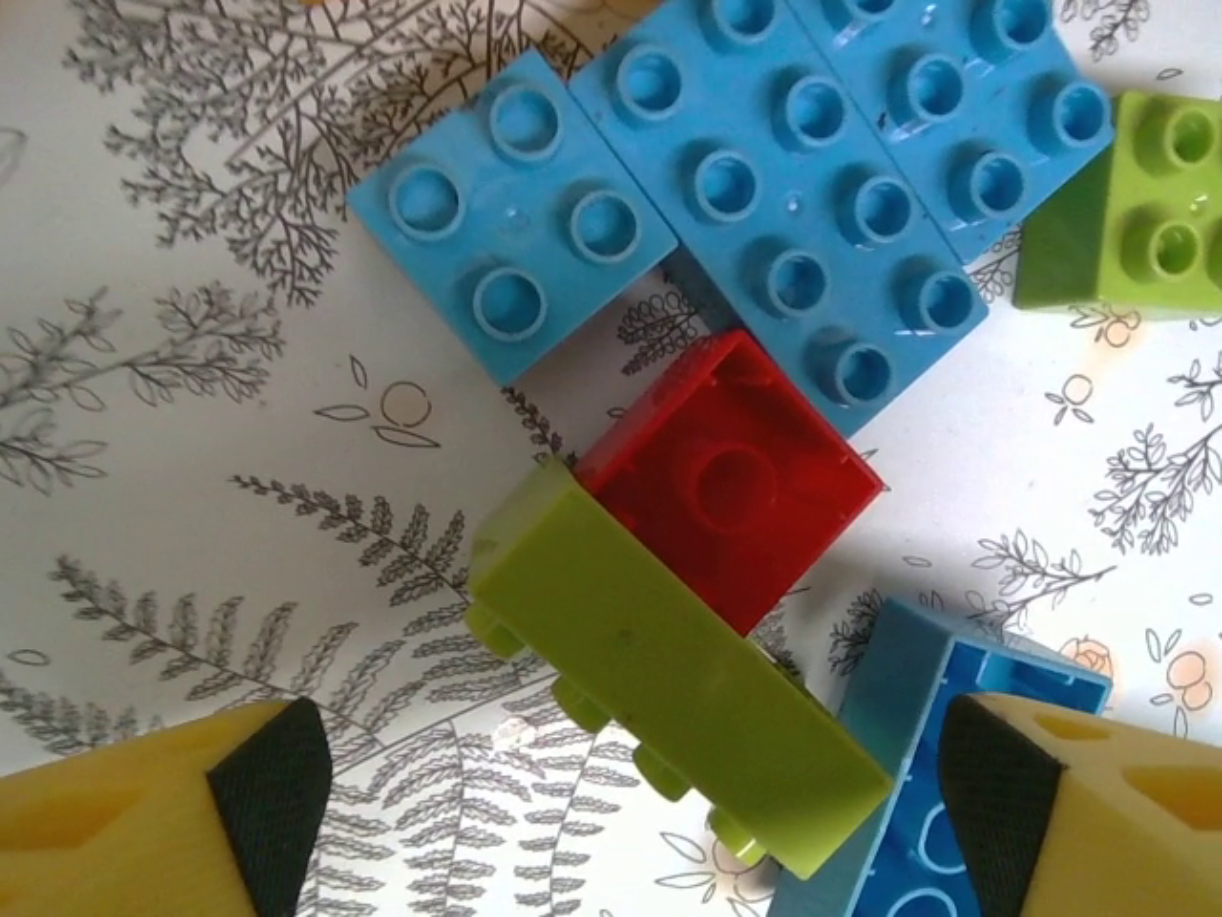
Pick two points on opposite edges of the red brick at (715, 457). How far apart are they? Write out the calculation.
Physical span ≈ 3.5 cm
Edges: (645, 391), (820, 557)
Span in the image = sqrt((820 - 645)^2 + (557 - 391)^2) = 241 px
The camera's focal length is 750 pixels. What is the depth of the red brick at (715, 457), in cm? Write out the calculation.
Depth = focal length * physical span / span in the image = 750 * 3.5 / 241 = 10.9 cm
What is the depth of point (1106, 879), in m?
0.063
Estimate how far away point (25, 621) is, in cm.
11.1
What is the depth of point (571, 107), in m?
0.096
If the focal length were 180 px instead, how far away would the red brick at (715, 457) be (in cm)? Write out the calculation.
Depth = focal length * physical span / span in the image = 180 * 3.5 / 241 = 2.6 cm
